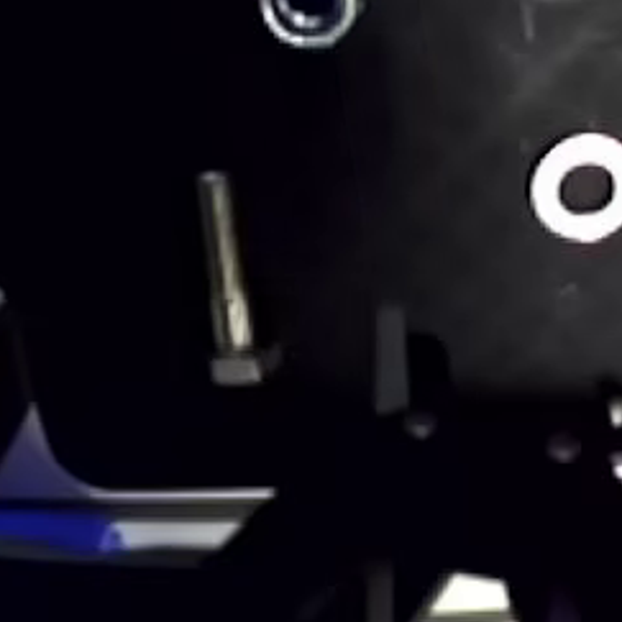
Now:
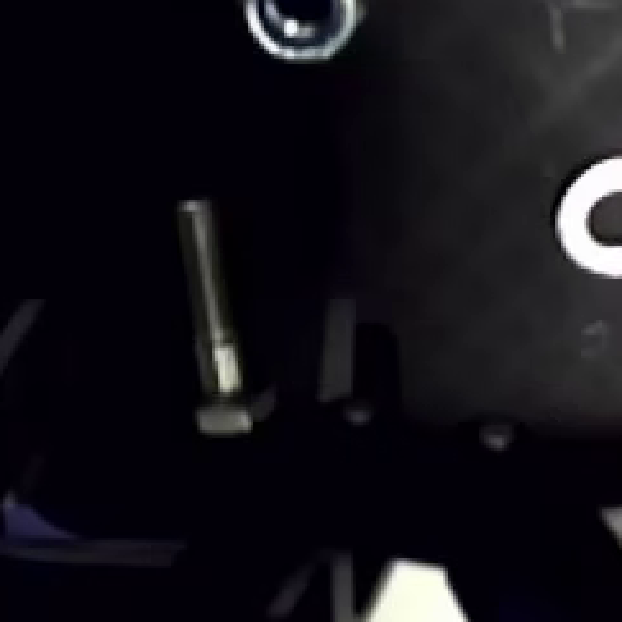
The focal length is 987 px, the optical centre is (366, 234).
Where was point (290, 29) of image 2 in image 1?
[298, 20]
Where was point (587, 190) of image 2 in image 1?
[557, 163]
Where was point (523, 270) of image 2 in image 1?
[501, 236]
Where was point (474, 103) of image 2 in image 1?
[457, 87]
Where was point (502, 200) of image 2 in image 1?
[483, 174]
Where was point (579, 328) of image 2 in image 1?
[552, 291]
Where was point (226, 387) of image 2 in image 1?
[238, 342]
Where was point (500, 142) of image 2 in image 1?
[480, 121]
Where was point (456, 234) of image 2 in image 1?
[443, 204]
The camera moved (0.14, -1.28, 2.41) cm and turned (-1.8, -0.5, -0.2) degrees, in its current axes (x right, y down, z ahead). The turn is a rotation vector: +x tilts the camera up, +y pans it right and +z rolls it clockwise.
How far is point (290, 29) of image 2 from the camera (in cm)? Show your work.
Same point in image 1: (298, 20)
Lens distortion: small
Corrected for the turn = (298, 20) rotated by (1.8, 0.5, 0.2) degrees = (307, -13)
Parallax in y = -13 - 29 = -42 px
Pixels from centre = -13 - 234 = -247 px
Depth = (focal length × move down - pixels from centre × move ahead) / parallax = (987 × (-1.28) - (-247) × 2.41) / (-42) = (-1263.36 - (-595.27)) / (-42) = -668.09 / (-42) = 15.9 cm
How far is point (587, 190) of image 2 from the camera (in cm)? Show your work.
Same point in image 1: (557, 163)
Lens distortion: small
Corrected for the turn = (557, 163) rotated by (1.8, 0.5, 0.2) degrees = (567, 132)
Parallax in y = 132 - 190 = -58 px
Pixels from centre = 132 - 234 = -102 px
Depth = (focal length × move down - pixels from centre × move ahead) / parallax = (987 × (-1.28) - (-102) × 2.41) / (-58) = (-1263.36 - (-245.82)) / (-58) = -1017.54 / (-58) = 17.5 cm
